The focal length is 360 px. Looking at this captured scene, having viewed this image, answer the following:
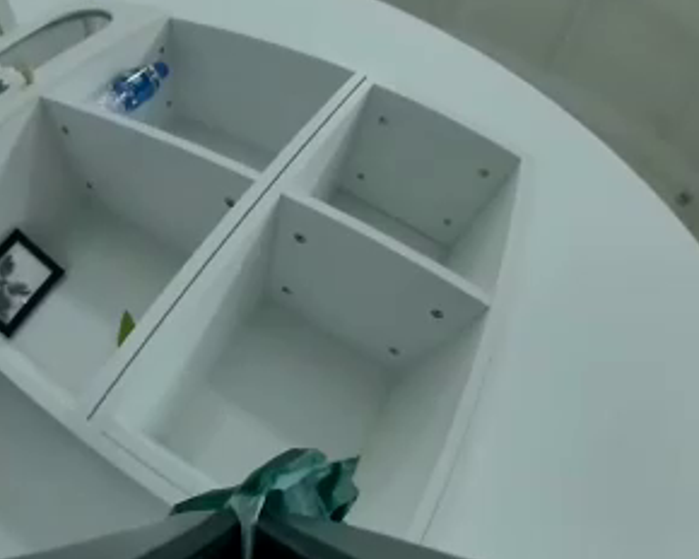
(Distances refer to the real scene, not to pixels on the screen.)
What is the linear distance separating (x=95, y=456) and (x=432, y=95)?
46.88 inches

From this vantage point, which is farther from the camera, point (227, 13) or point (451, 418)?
point (227, 13)

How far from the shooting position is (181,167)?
1.403ft

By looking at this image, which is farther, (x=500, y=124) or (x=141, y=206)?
(x=500, y=124)

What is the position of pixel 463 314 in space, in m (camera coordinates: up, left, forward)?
(-0.038, -0.130, 0.422)

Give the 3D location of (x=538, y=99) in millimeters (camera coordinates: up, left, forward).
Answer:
(638, -694, 1264)

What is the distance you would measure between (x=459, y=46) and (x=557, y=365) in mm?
1255

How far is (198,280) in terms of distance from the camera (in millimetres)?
319

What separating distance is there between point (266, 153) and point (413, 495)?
67.6cm

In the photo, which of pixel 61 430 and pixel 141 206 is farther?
pixel 141 206

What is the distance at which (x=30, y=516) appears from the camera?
0.326 meters

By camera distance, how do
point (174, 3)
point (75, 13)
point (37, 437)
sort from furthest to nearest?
1. point (174, 3)
2. point (75, 13)
3. point (37, 437)

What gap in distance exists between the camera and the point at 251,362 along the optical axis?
1.741 ft

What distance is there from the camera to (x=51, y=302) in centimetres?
47.2

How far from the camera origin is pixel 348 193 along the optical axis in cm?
75.6

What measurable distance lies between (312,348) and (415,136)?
0.387 m

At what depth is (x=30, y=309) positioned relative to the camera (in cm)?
44.7

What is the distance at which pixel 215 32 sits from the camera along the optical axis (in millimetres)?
579

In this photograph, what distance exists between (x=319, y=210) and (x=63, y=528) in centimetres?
56.5

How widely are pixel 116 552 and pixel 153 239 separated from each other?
0.623 metres

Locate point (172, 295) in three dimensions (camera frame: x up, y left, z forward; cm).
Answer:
(-1.2, 15.9, 30.4)

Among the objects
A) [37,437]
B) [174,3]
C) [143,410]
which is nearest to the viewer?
[143,410]

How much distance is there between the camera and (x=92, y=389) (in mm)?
239
